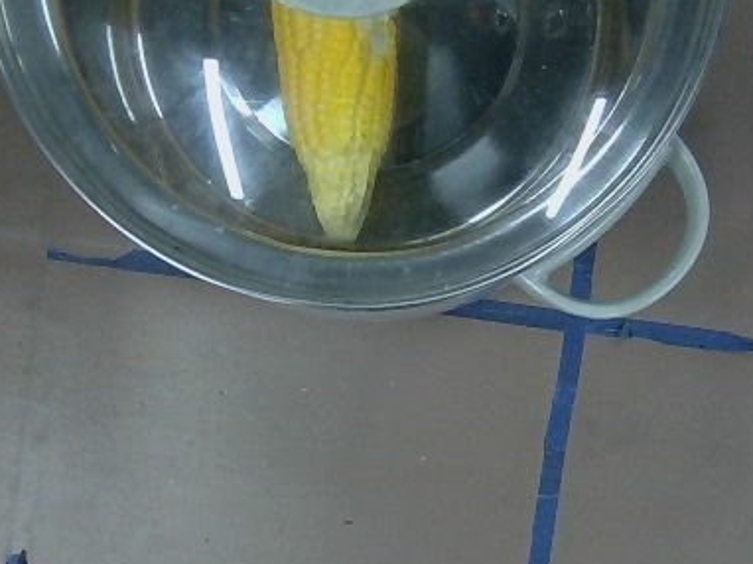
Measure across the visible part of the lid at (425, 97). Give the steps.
Actual size ≈ 21.4 cm
Opposite edges: (14, 97), (692, 97)
Apparent size = 692 - 14 = 678 px
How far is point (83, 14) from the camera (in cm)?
31.8
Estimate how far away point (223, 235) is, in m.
0.294
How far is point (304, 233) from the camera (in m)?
0.361
